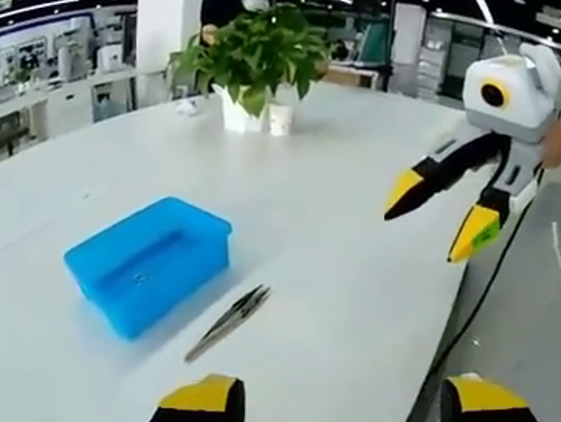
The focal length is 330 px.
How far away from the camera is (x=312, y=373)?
0.828 ft

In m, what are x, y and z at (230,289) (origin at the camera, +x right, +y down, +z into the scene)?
(-0.056, 0.083, 0.344)

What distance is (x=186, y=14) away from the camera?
259.8cm

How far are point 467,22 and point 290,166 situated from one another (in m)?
6.207

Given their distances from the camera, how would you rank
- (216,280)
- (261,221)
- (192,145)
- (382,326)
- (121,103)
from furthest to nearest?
(121,103) → (192,145) → (261,221) → (216,280) → (382,326)

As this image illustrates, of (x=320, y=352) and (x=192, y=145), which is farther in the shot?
(x=192, y=145)

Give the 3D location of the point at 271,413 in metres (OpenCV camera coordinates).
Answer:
(-0.013, 0.154, 0.219)

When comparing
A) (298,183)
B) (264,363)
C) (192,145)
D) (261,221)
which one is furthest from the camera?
(192,145)

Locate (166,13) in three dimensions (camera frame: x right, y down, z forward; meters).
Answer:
(-1.198, -1.921, 2.658)

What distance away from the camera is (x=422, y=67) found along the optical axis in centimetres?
553.1

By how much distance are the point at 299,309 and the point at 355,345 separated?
0.068 metres

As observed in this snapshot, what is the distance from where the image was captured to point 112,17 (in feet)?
14.154

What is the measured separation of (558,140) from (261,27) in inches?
27.53

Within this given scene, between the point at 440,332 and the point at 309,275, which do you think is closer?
the point at 440,332

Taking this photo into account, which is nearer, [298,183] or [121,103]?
[298,183]

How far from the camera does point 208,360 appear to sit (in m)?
0.263

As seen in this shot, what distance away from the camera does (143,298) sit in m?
0.277

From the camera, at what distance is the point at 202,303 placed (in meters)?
0.325

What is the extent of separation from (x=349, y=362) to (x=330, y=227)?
0.733ft

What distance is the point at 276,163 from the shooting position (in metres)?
0.657

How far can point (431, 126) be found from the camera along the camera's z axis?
3.559 ft

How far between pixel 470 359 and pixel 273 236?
28.3 cm

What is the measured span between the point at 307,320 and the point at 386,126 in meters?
0.850
